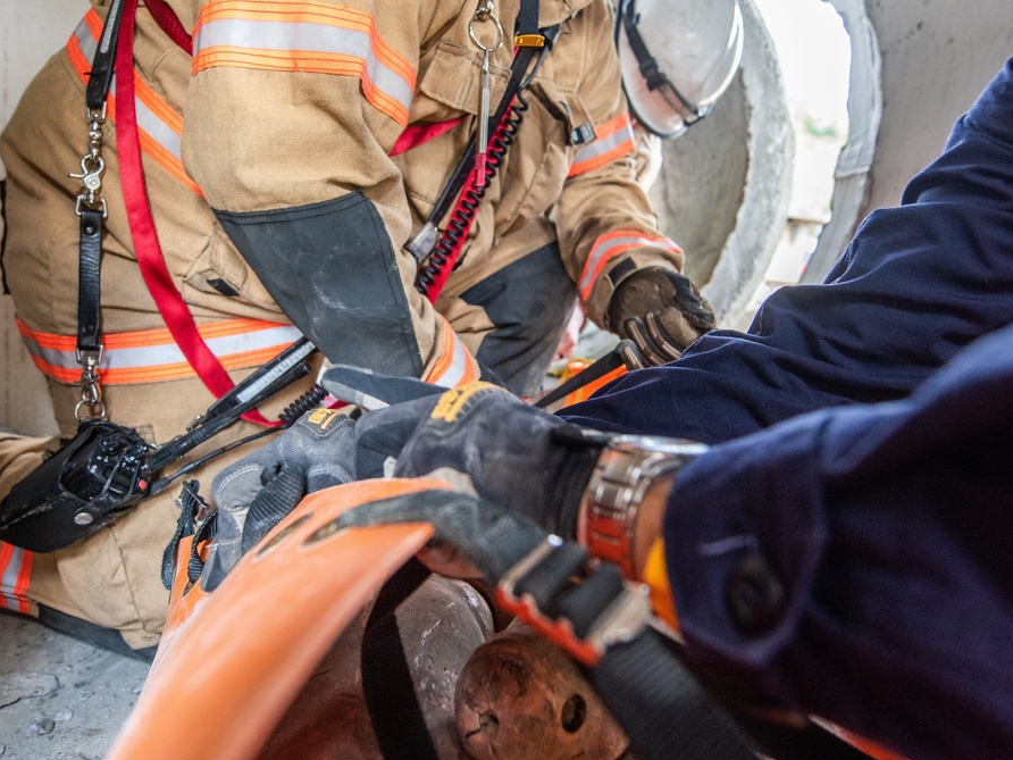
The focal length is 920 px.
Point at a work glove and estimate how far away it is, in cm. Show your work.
Location: (302, 474)
Endpoints: (202, 577), (435, 397)
Apparent size = sqrt((435 - 202)^2 + (577 - 397)^2) = 294 px
Actual size: about 18.7 cm
Distance = focal length * actual size / apparent size = 920 * 18.7 / 294 = 58.5 cm
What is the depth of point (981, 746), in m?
0.341
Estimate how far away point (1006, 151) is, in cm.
63.0
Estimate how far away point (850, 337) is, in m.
0.637
